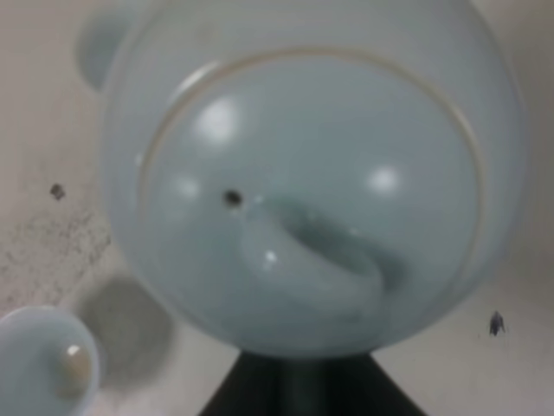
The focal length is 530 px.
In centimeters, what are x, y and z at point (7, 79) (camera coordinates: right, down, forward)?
(-15.4, -7.4, 30.2)

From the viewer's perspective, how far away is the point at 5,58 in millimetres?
304

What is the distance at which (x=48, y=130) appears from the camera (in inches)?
11.53

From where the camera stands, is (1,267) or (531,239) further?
(1,267)

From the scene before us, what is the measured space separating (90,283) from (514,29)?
0.251m

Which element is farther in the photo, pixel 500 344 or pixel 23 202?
pixel 23 202

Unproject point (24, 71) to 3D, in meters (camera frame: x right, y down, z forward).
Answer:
(-0.144, -0.078, 0.301)

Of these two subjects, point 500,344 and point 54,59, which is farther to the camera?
point 54,59

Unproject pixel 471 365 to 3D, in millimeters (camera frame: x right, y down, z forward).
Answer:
(88, 71, 243)

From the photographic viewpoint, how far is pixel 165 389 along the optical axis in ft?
0.850

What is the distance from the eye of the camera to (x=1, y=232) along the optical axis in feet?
0.937

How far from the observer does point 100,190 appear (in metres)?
0.282

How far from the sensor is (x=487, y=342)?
9.59 inches

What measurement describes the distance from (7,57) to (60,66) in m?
0.034

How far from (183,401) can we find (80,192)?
0.397 feet

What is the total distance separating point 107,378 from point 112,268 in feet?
0.178

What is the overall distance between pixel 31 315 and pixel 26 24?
0.562 ft

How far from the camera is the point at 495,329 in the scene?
0.244 meters

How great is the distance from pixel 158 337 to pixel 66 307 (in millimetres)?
52

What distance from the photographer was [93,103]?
0.958ft

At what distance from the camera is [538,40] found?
26.5cm
